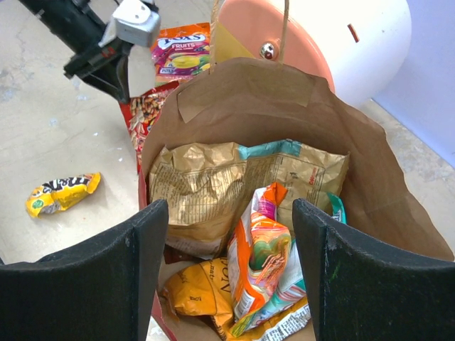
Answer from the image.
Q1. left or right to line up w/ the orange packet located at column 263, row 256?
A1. right

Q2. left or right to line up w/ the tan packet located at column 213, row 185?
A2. left

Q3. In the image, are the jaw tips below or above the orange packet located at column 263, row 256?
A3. above

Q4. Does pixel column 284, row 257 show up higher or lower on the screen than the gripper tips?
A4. lower

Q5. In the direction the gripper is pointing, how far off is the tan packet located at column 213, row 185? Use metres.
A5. 0.117

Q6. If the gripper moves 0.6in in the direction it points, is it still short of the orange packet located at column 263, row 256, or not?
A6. yes

